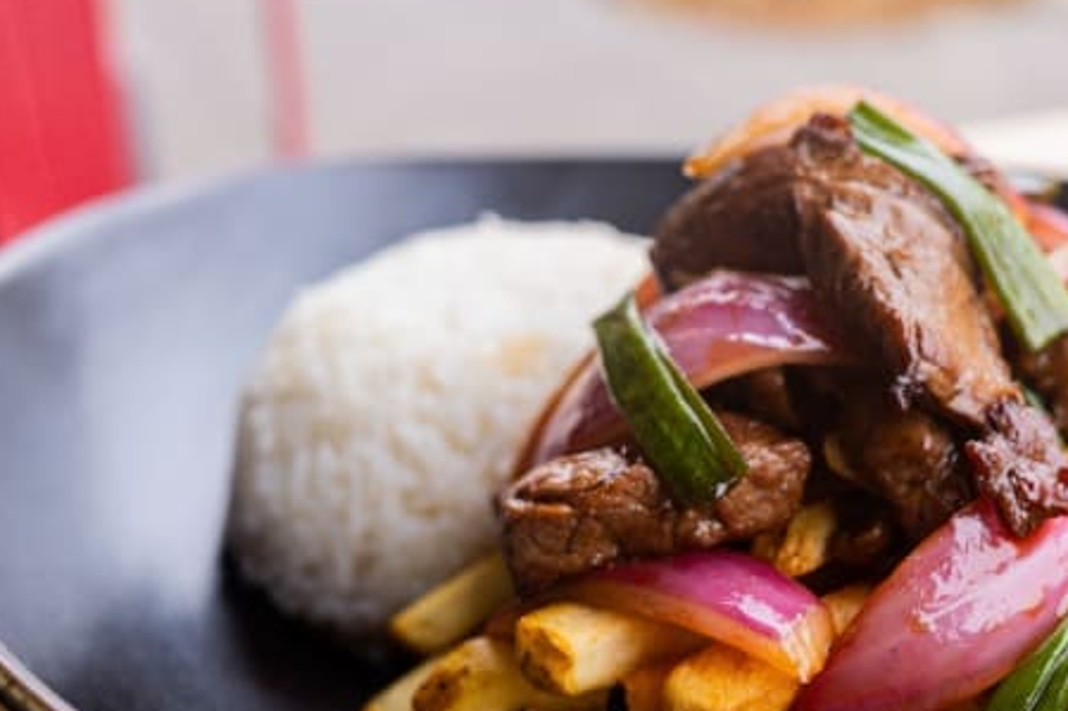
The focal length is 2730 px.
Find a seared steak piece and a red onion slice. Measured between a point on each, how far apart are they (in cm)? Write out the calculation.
Seared steak piece: pixel (924, 312), depth ~ 37.3 cm
Red onion slice: pixel (952, 619), depth ~ 35.6 cm
Offset in the image plane ~ 4.1 cm
Depth offset = 37.3 - 35.6 = 1.7 cm
Distance = sqrt(offset in the image plane**2 + depth offset**2) = sqrt(4.1**2 + 1.7**2) = 4.4 cm
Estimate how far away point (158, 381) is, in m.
0.477
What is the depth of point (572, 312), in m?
0.476
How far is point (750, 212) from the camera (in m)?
0.401
